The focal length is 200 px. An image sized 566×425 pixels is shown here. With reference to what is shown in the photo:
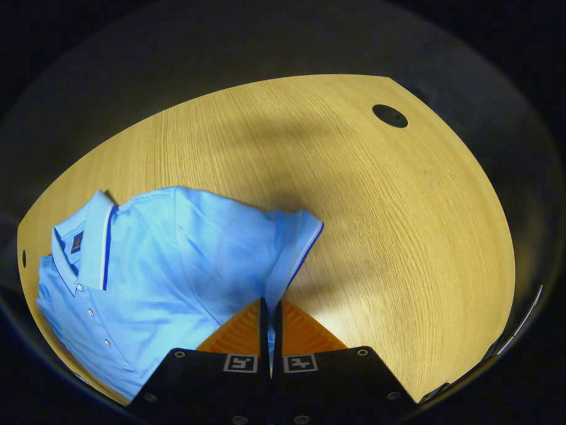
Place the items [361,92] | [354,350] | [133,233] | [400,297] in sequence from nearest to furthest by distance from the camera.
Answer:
[354,350] < [400,297] < [133,233] < [361,92]

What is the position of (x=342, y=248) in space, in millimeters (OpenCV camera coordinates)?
(47, 31, 146)

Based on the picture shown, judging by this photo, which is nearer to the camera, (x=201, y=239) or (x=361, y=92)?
(x=201, y=239)

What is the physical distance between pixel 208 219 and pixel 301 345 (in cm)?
12.7

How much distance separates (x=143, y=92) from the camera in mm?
167

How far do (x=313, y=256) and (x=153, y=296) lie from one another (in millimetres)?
145

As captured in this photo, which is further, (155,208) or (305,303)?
(155,208)

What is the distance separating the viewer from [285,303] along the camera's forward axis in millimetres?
126

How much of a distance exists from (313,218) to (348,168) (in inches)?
2.65

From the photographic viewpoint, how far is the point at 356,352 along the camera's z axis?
63mm

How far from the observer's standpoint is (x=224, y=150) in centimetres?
18.4

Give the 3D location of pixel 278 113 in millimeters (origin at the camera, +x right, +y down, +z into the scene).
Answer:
(-3, -131, 202)

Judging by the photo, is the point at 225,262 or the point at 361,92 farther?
the point at 361,92

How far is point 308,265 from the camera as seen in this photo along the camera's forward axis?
0.468 ft

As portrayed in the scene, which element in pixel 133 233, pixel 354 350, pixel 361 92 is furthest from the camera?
pixel 361 92

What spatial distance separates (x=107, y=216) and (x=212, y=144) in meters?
0.146

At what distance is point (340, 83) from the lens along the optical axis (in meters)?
0.229

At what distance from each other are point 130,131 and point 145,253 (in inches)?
8.84

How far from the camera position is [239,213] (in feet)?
0.514

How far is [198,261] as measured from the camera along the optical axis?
14.4 cm

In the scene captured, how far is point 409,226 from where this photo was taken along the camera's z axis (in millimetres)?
150

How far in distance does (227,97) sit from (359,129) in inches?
7.05

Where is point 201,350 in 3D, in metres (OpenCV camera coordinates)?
(-0.039, 0.078, 0.069)
